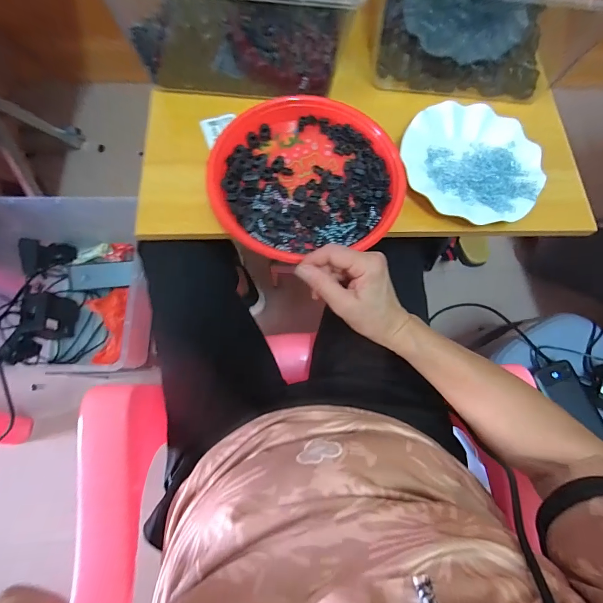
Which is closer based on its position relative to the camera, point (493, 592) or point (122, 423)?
point (493, 592)

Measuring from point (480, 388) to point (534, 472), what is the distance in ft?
0.288

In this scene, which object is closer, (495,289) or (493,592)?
(493,592)

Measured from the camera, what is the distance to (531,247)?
100.1 cm

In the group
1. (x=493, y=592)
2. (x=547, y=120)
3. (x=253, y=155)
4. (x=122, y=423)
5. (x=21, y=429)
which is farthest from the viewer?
(x=21, y=429)

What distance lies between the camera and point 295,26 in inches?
19.71

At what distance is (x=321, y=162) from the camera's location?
457mm

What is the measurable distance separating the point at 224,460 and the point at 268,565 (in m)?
0.129

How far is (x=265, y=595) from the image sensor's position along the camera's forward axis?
0.210 metres

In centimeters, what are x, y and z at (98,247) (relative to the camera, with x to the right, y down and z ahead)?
(-41.7, -11.0, 70.5)

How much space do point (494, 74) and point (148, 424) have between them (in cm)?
67.6

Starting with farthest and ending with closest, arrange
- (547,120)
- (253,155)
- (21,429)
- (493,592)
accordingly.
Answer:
(21,429) → (547,120) → (253,155) → (493,592)

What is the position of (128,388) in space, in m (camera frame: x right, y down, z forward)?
(-0.186, 0.093, 0.370)

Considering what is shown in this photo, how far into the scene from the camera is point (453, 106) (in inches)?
18.75

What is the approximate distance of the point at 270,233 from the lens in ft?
1.355

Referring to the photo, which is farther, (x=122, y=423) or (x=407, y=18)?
(x=407, y=18)

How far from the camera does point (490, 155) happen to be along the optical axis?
1.541 feet

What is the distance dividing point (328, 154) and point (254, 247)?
179 millimetres

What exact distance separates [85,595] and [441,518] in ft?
1.071

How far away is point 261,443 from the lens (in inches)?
13.13

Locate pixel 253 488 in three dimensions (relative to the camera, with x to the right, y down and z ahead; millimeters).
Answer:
(-39, 152, 280)

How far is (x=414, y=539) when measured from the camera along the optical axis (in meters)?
0.214
